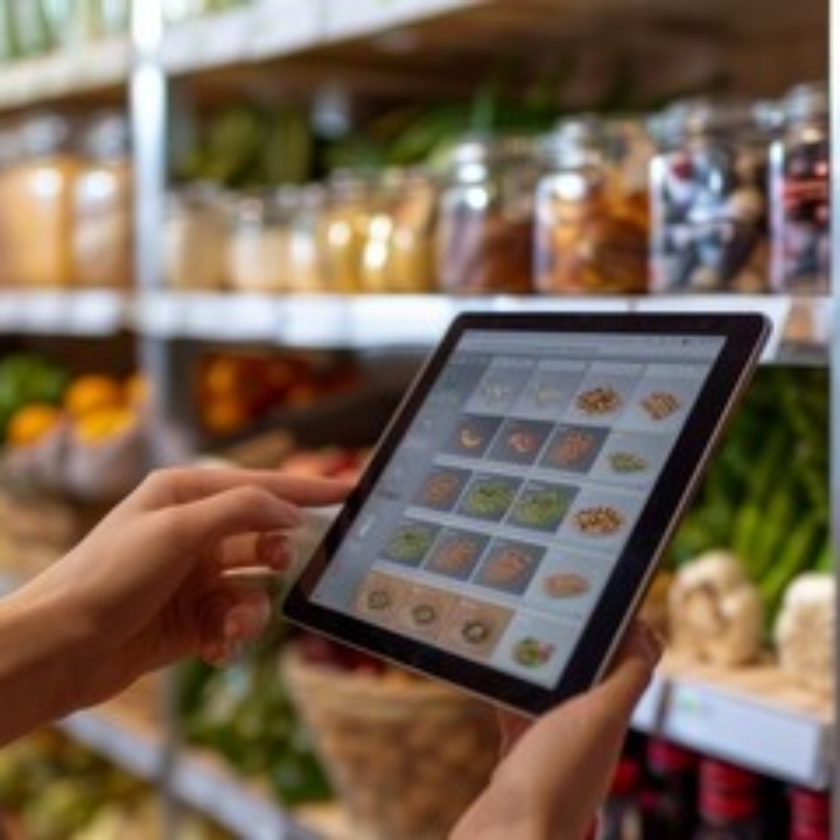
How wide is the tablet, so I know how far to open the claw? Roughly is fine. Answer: 14 cm
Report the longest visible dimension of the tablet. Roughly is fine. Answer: 23 cm
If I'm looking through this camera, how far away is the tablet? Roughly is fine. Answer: 113 cm
